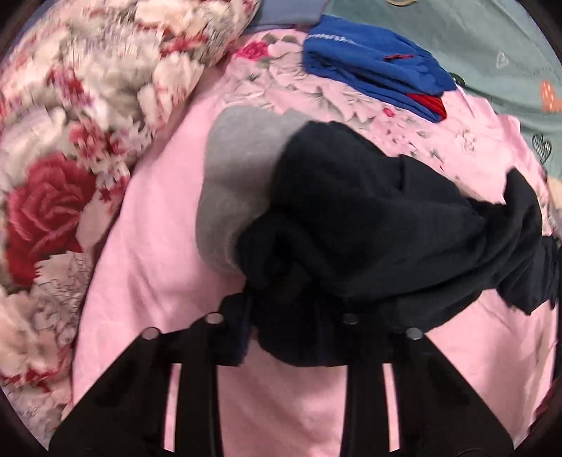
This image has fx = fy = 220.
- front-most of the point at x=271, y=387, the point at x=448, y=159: The point at x=271, y=387
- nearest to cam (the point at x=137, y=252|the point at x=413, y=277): The point at x=413, y=277
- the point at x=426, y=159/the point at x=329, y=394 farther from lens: The point at x=426, y=159
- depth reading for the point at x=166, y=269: 12.4 centimeters
